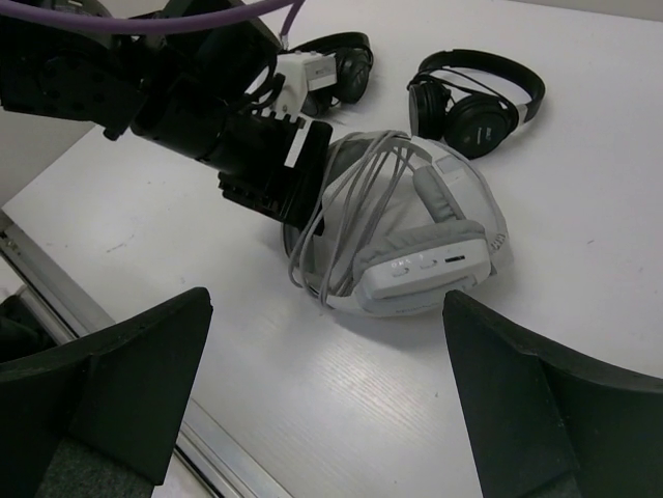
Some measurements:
Operator: How wide is the headphones seen at column 401, row 272, so I know how far to open the claw?
Robot: ~20.0 cm
